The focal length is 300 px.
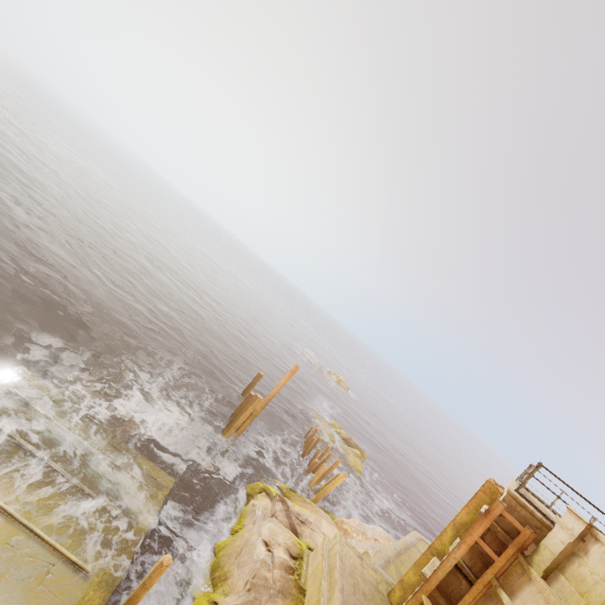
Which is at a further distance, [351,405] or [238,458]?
[351,405]

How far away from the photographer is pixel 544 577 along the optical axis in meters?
6.32

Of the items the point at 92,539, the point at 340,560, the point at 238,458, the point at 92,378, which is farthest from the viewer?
the point at 238,458

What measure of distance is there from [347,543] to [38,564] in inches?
335

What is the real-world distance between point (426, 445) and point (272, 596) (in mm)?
70682

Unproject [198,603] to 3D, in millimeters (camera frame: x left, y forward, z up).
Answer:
(2846, 8242, -8204)

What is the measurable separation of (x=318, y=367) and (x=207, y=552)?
41.3 meters

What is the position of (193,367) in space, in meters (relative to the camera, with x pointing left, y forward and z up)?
(7.97, 22.08, -4.73)

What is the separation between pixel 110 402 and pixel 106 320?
8.32 meters

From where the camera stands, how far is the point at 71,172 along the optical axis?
50.0 meters

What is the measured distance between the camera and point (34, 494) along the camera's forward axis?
790 cm

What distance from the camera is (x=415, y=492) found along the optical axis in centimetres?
3378

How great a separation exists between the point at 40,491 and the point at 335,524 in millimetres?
12162

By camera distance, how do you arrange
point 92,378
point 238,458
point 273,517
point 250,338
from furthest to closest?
point 250,338 > point 238,458 > point 92,378 > point 273,517

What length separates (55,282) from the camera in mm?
18875

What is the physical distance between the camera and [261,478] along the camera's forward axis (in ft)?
51.1

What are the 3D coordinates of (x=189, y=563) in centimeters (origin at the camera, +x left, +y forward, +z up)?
(359, 960, -830)

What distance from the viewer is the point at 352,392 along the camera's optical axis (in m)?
58.9

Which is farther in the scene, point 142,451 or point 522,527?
point 142,451

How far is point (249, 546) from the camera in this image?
997 centimetres

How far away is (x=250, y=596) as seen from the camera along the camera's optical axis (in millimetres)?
8086

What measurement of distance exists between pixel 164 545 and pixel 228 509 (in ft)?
9.59

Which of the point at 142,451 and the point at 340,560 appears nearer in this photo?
the point at 340,560
